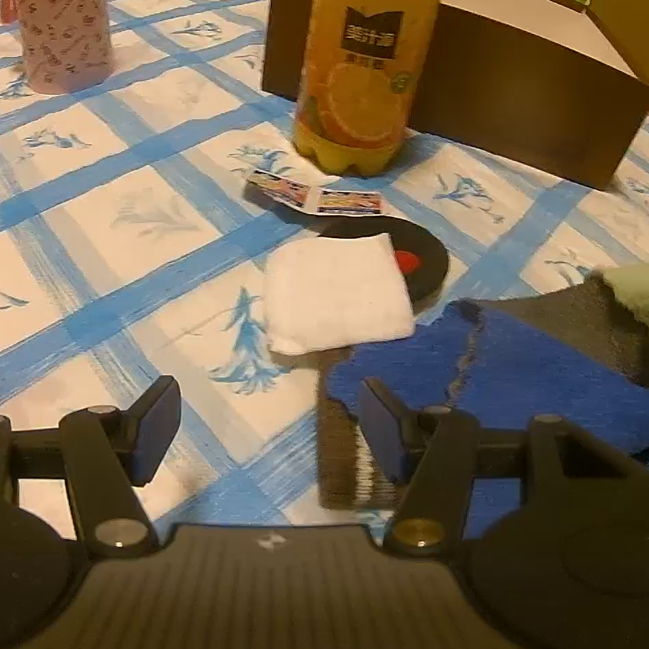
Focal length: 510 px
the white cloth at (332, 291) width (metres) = 0.07
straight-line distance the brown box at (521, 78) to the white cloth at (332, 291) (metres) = 0.26
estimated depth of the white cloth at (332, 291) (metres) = 0.26
